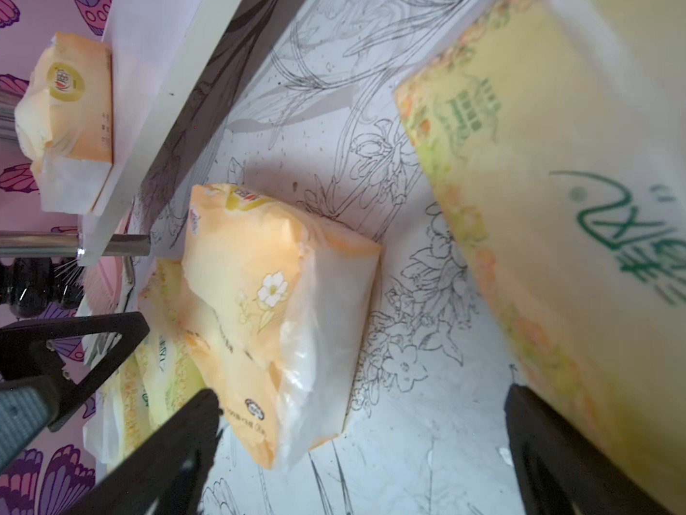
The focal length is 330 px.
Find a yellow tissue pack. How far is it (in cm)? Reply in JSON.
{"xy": [276, 267], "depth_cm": 13.4}
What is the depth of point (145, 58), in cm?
22.4
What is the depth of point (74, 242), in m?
0.354
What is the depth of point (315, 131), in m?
0.196
